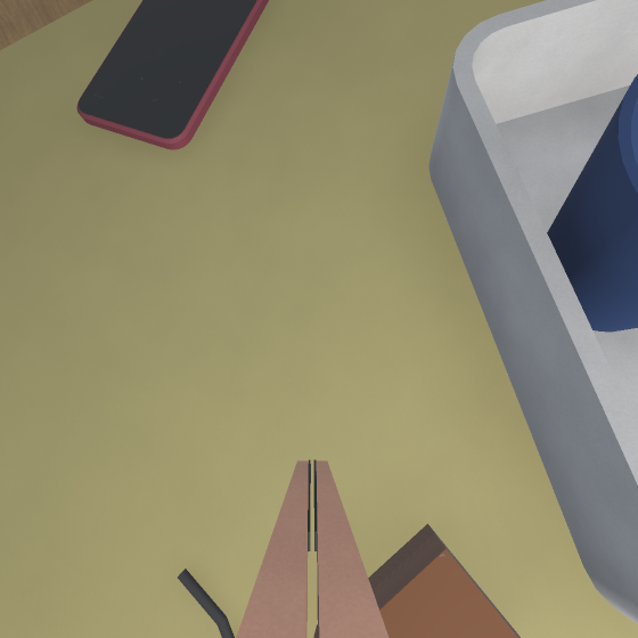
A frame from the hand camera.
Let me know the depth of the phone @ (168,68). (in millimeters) approx. 231 mm
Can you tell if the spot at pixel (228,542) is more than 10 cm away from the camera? yes
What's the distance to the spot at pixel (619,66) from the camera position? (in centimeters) approx. 19 cm
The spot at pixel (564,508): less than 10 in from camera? yes
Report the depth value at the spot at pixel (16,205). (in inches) approx. 9 in
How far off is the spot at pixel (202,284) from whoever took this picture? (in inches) approx. 8 in
